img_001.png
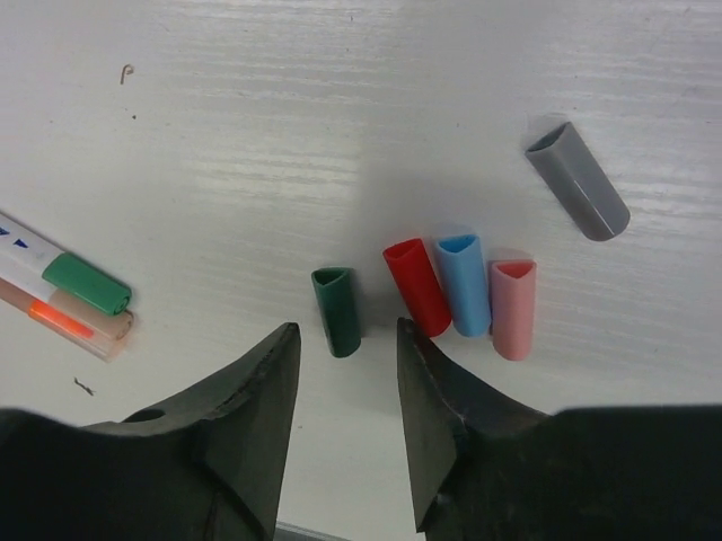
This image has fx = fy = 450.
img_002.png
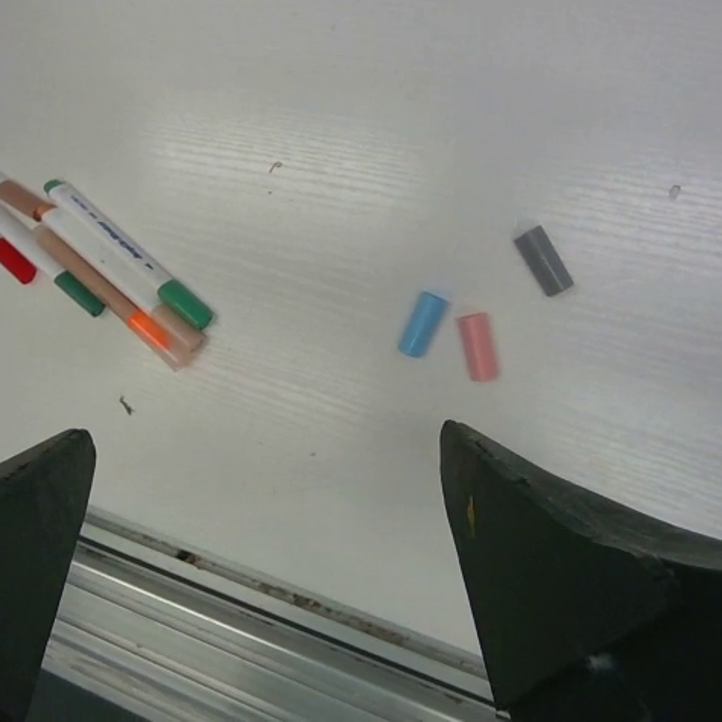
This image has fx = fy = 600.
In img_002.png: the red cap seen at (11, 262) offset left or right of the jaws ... 15.8 centimeters left.
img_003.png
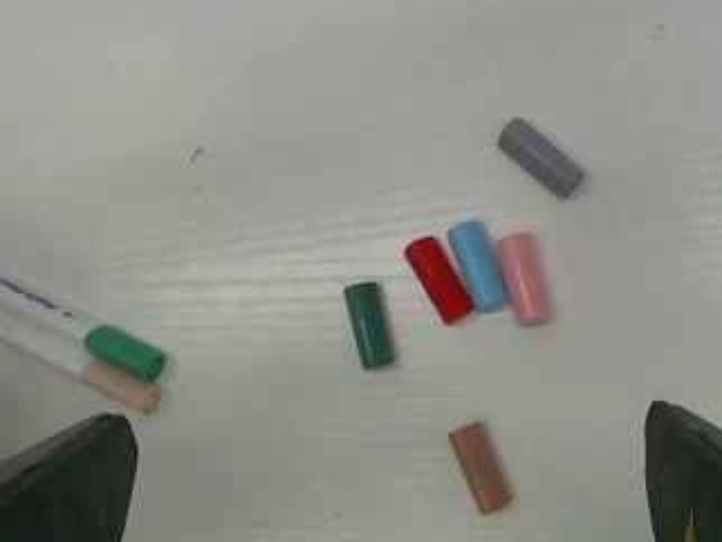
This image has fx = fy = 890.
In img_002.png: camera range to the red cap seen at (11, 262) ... 35.7 centimeters.
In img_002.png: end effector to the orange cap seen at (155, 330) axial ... 14.2 centimeters.
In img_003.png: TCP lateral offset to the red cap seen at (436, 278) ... 1.2 centimeters right.
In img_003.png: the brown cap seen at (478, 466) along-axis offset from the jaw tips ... 7.3 centimeters.
